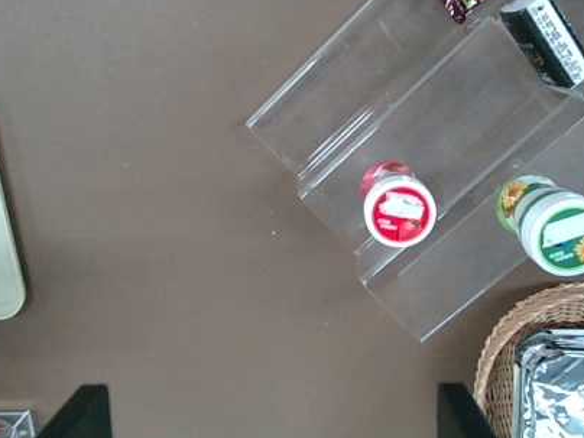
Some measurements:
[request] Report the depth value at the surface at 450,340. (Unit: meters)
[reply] About 0.652m from the camera.
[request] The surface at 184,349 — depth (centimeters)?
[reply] Somewhere near 67.5cm.
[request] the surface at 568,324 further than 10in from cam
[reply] yes
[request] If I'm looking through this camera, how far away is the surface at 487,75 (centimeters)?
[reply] Looks like 56.0cm.
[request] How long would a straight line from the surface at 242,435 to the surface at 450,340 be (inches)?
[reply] Best guess: 10.7in.
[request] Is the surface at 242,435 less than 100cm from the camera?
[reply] yes
